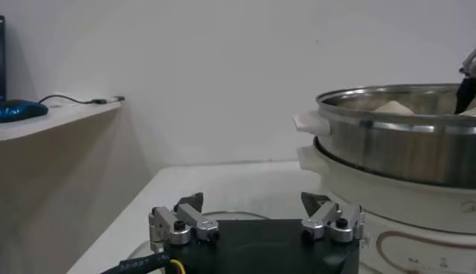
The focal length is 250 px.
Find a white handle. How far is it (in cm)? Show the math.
Position in the image: (309, 122)
Endpoints: (294, 123), (329, 123)
Size in pixels = 329 - 294 = 35 px
Real size ≈ 4.7 cm
Distance from the camera = focal length * real size / size in pixels = 250 * 4.7 / 35 = 33.6 cm
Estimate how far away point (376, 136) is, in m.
0.270
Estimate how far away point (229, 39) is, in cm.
64.2
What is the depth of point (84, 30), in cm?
66.1
